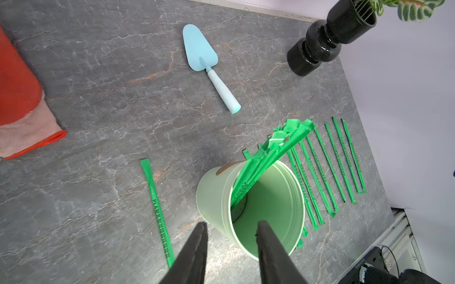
If the photo were mistakenly rotated 180 degrees and then flipped top-to-bottom, which side of centre would the straw at [144, 162] be on, left or right?
Right
With the camera turning rightward, would whatever is at the centre of the current view leave the shot later or earlier than the glossy black pot at [351, 17]?
Earlier
To keep the part of the glossy black pot at [351, 17] in the shot while discarding one half, right or left, which half goes?
Left
Of the gripper's right or left sides in the wrist camera view, which one lacks the straw at [144, 162]?
Right
